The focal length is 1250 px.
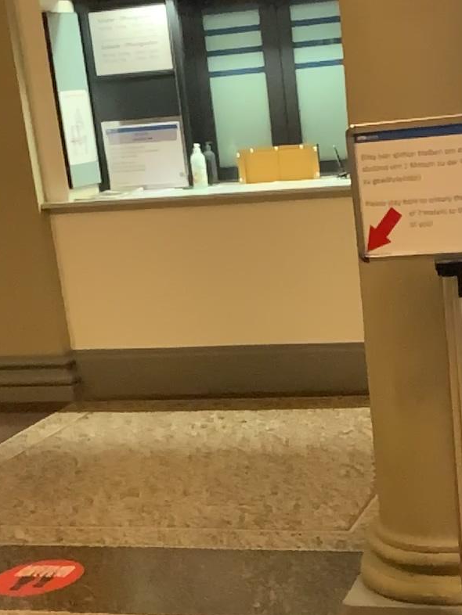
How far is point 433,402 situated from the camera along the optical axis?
3.27 metres

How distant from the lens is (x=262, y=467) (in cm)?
485

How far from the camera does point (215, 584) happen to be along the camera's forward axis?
3.80 meters

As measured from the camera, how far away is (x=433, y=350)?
324 cm
